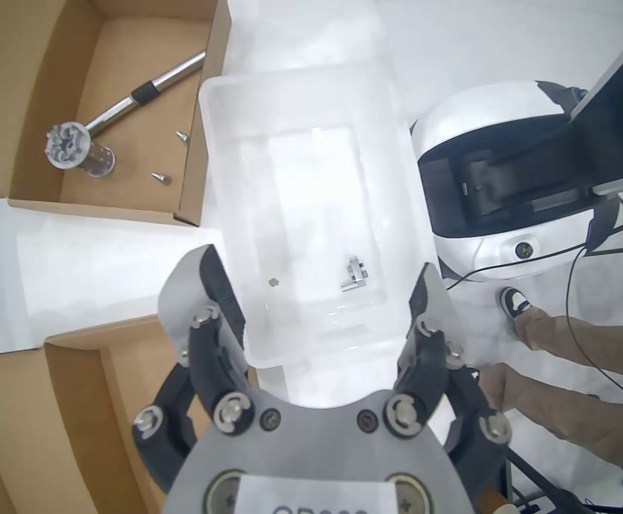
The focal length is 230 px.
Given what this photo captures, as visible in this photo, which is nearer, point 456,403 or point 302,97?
point 456,403

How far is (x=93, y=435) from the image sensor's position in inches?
10.54

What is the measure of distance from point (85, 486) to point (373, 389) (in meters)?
0.380

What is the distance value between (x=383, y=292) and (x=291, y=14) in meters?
0.448

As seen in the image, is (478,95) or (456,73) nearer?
(478,95)

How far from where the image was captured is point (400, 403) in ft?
0.202

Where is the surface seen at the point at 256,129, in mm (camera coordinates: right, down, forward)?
(-69, -185, 329)

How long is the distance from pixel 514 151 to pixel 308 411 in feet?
2.752

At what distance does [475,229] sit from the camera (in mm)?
660

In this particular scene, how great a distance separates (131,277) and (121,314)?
0.172 ft

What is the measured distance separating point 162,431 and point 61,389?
323mm

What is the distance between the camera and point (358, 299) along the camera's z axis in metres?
0.330

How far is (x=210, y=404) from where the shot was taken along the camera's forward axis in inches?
2.61

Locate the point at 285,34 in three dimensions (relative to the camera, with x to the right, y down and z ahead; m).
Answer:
(-0.030, -0.341, 0.337)

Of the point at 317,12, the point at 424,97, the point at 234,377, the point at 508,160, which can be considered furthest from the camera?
the point at 424,97

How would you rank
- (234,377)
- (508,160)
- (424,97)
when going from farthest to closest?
(424,97) → (508,160) → (234,377)

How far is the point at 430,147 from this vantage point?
0.715 metres

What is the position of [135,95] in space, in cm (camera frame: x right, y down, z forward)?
(-23.8, -23.0, 30.8)

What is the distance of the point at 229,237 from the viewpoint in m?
0.311

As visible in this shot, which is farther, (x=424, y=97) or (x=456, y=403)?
(x=424, y=97)

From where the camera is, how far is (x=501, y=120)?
61.9cm

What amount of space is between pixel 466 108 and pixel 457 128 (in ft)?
0.200

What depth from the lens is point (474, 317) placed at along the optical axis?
0.970m
